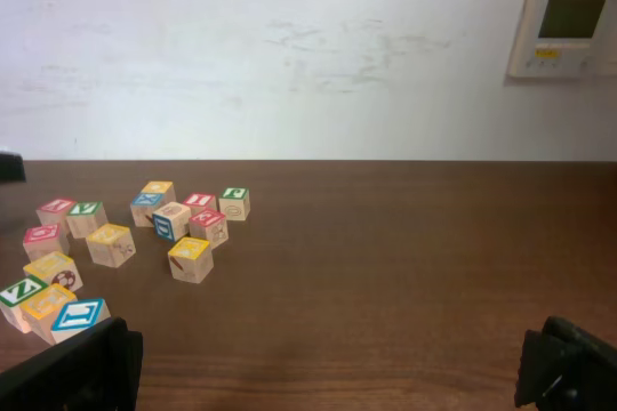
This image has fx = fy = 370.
For the blue-faced cube near (82, 313) versus the red-faced cube near (45, 240) in the camera frame, the vertical direction is down.
To come in line with the gripper, the red-faced cube near (45, 240) has to travel across the image to the right.
Compared with the green-faced cube near (9, 298), the jaws are further to the right in the image.
